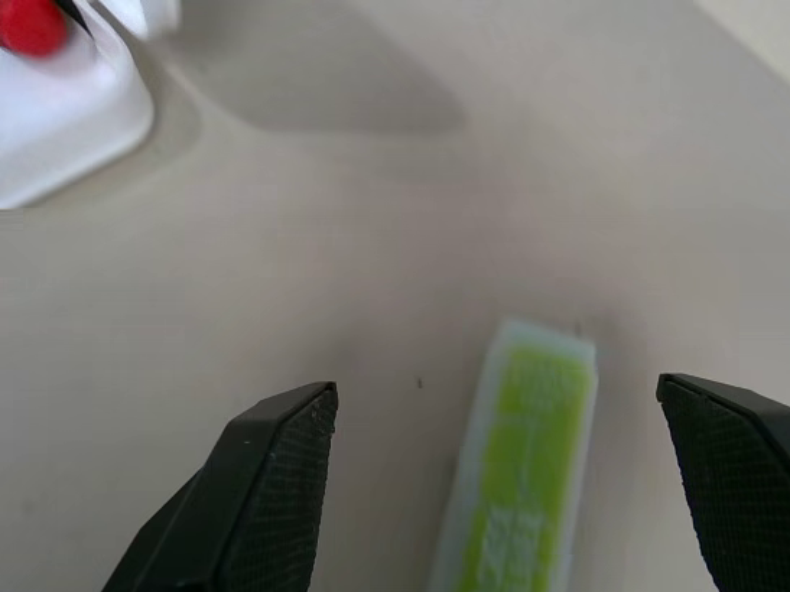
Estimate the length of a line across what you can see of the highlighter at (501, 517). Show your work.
True size ≈ 2.5 cm
Edges: (449, 503), (573, 536)
Apparent size = √((573 − 449)² + (536 − 503)²) = 128 px
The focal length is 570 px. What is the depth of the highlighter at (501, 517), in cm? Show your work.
Distance = focal length × true size ÷ apparent size = 570 × 2.5 ÷ 128 = 11.1 cm
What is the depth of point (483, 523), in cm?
10.7
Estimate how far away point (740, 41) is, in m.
0.192
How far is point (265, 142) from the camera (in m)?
0.147
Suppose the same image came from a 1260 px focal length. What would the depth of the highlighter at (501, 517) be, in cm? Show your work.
Distance = focal length × true size ÷ apparent size = 1260 × 2.5 ÷ 128 = 24.6 cm
